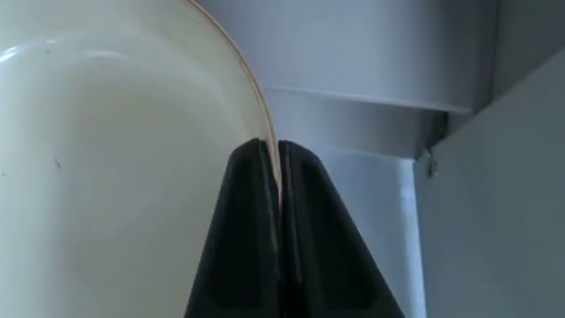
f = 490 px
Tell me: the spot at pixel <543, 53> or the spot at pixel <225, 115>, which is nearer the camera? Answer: the spot at pixel <225, 115>
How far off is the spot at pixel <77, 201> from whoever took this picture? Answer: about 17.0 cm
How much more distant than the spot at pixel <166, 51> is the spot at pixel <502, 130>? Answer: about 30.2 cm
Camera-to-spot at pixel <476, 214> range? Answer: about 52.8 cm
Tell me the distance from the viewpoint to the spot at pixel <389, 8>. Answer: about 59.4 cm
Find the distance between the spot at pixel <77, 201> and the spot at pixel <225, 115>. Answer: about 6.3 cm
